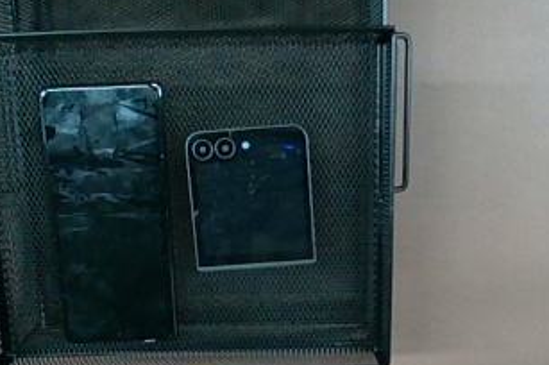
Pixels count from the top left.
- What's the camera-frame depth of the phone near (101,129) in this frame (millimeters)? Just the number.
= 403
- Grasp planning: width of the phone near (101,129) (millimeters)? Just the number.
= 67
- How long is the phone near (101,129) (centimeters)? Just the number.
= 15.1
